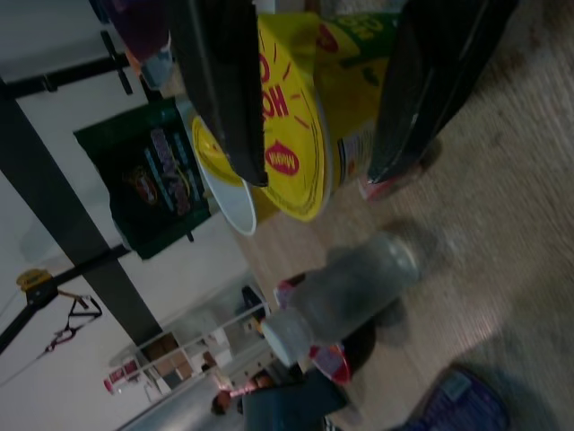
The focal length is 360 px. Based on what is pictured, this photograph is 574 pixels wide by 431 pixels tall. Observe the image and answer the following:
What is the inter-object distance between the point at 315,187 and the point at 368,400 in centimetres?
45.9

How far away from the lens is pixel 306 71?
129 mm

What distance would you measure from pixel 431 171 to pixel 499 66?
7.5 cm

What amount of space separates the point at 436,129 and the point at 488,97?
12.3cm

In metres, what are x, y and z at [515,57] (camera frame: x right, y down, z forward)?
(0.103, -0.073, 0.160)

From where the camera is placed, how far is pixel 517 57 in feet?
0.52

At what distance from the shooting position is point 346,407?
61.3 centimetres

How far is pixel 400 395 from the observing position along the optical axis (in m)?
0.42

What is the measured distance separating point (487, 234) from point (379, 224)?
98 mm

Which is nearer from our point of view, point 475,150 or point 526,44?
point 526,44

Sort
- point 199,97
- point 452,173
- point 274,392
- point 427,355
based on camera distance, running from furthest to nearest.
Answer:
point 274,392
point 427,355
point 452,173
point 199,97

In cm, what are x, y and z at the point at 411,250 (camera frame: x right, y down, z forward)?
(9.9, 2.4, 28.4)

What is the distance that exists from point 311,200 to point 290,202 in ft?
0.07

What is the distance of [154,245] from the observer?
14.90 inches

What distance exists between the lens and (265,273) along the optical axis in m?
0.68

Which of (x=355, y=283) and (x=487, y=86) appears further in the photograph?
(x=355, y=283)

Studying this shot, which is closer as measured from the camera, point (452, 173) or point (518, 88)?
point (518, 88)

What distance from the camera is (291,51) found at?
0.13 m

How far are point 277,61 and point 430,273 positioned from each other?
0.21 m

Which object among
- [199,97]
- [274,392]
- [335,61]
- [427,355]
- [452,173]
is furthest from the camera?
[274,392]

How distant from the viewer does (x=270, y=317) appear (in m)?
0.27

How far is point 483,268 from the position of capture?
230 mm

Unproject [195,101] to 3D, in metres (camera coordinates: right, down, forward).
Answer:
(-0.019, -0.025, 0.077)
